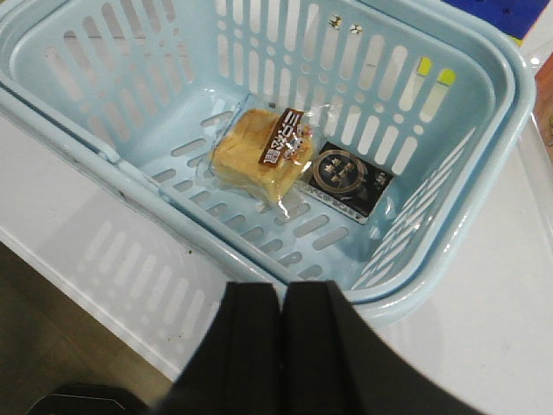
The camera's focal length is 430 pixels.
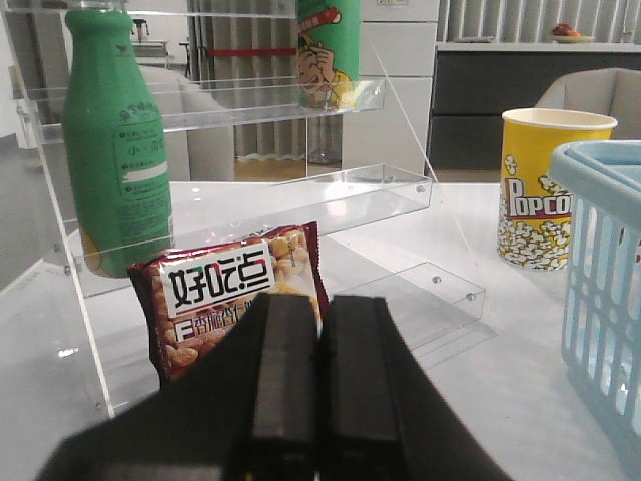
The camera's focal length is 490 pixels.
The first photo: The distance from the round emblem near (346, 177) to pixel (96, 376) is 96.1cm.
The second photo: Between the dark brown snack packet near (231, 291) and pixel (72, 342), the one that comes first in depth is the dark brown snack packet near (231, 291).
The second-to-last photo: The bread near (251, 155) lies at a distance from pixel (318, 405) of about 32.4cm.
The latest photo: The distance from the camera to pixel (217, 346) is 9.0cm.
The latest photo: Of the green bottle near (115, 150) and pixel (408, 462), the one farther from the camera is the green bottle near (115, 150).
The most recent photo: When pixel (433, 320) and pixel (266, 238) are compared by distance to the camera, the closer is pixel (266, 238).
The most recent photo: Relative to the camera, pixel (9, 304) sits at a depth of 51.4cm.
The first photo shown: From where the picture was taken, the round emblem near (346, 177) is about 40.9cm away.
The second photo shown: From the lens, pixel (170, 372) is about 32.4cm away.
